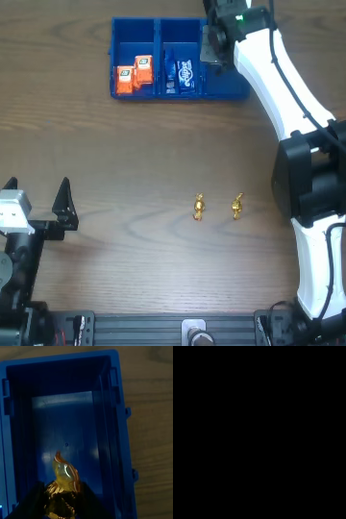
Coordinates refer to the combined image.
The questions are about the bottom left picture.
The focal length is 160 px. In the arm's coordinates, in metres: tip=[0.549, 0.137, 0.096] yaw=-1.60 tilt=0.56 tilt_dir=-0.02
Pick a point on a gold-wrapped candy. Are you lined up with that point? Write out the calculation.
Gold-wrapped candy: pixel (65, 475)
Where the gripper would land: (64, 482)
Offset right in the image ≈ 0.000 m
Offset up in the image ≈ 0.009 m
Image right, in the arm's axes = (cos(yaw), sin(yaw)) = (cos(-1.60), sin(-1.60)) = (-0.029, -1.000)
Image up, in the arm's axes = (-sin(yaw), cos(yaw)) = (1.000, -0.029)
Move = offset right × image right + offset up × image up = 0.000 × (-0.029, -1.000) + 0.009 × (1.000, -0.029) = (0.009, 0.000) m
Target = tip + move = (0.549, 0.137) + (0.009, 0.000) = (0.558, 0.137) m
Length of the move = √(0.009² + 0.000²) = 0.009 m
Lined up (within 0.02 m)? 0.009 < 0.02, so yes
